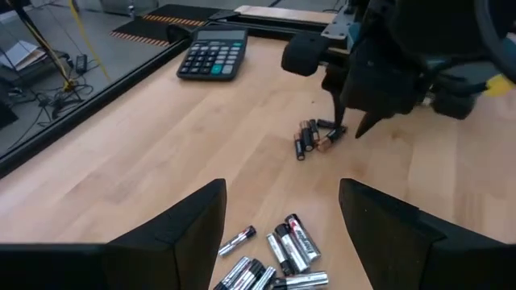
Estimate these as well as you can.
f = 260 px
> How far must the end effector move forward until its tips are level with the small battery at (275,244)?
about 0.112 metres
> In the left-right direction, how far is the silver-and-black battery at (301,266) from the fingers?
right by 0.027 metres
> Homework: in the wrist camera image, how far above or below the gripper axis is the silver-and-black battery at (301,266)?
down by 0.127 metres
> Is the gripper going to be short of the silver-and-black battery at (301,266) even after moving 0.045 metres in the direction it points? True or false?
true
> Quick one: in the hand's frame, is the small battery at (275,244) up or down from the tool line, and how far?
down by 0.121 metres
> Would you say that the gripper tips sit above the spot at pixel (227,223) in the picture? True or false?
true
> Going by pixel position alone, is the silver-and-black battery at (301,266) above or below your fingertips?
below
